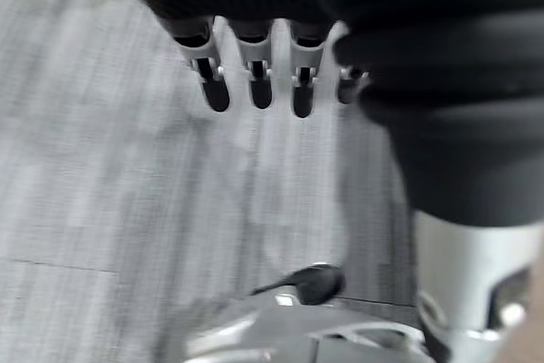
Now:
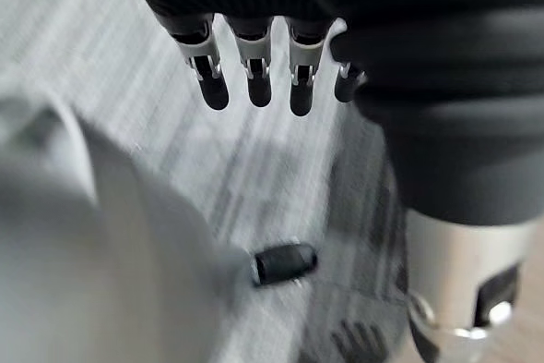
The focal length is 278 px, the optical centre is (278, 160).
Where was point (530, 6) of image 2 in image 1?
on the gripper
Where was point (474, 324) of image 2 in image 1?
on the gripper
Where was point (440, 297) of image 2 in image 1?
on the gripper
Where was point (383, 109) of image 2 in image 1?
on the gripper
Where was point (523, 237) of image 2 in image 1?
on the gripper
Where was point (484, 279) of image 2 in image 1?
on the gripper
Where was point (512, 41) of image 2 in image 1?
on the gripper
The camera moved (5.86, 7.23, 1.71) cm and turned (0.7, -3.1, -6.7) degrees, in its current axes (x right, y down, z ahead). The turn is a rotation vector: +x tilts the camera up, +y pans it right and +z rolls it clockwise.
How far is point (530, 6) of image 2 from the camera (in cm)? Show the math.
In image 1: it moves with the camera, so can't triangulate
Estimated depth ≈ 4.3 cm
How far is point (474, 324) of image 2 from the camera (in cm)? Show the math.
In image 1: it moves with the camera, so can't triangulate
Estimated depth ≈ 6.9 cm
